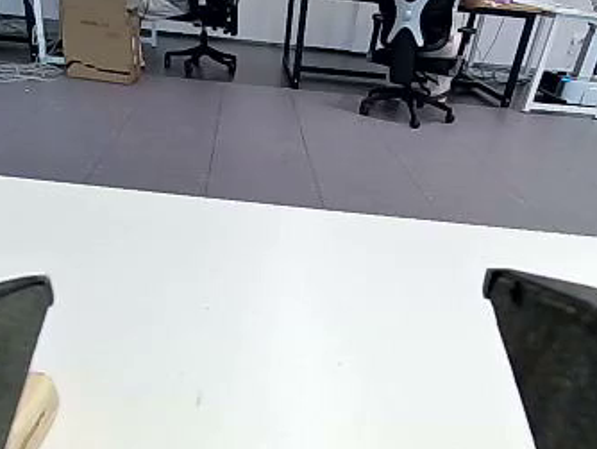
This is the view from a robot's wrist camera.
Prompt: 10 cm: is the white table at column 313, row 342 farther than that from the camera?
Response: Yes

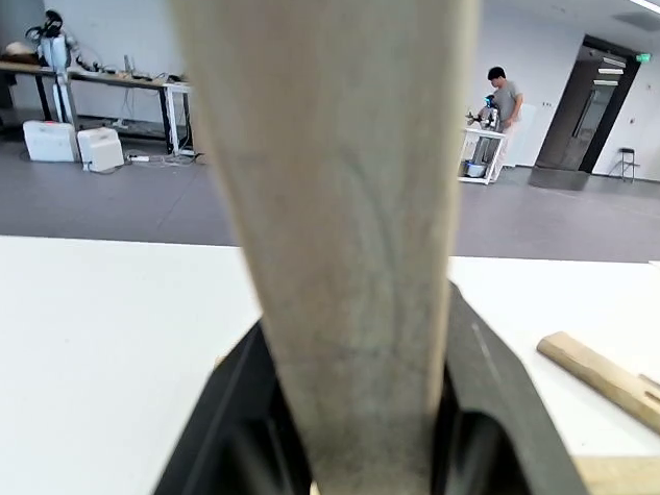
Prompt: 10 cm: is point column 276, row 178 farther than that from the camera?
Response: No

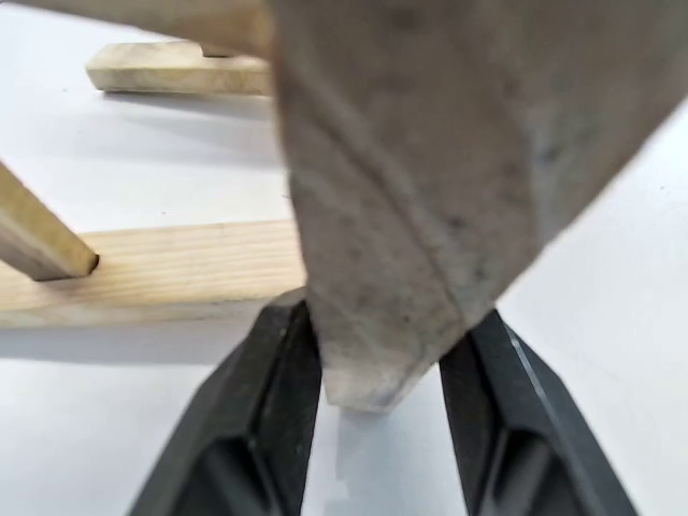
Prompt: 10 cm: is point column 486, row 357 farther than that from the camera?
Response: No

